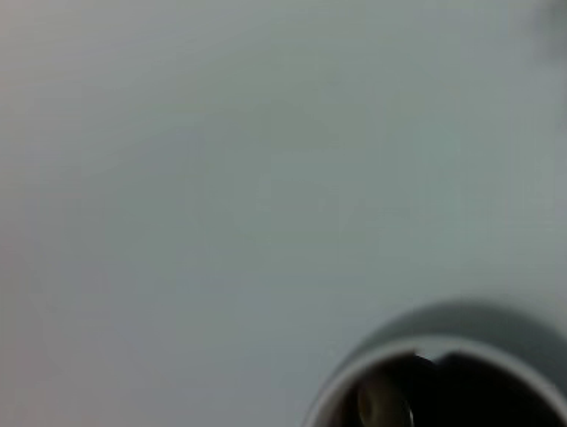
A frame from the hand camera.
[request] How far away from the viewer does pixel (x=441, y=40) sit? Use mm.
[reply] Approximately 329 mm.
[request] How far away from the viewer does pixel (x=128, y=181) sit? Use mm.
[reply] Approximately 366 mm.
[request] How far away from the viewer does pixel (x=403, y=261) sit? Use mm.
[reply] Approximately 329 mm.
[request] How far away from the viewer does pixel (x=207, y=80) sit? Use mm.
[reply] Approximately 356 mm.
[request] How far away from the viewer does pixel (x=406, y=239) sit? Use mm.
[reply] Approximately 329 mm.
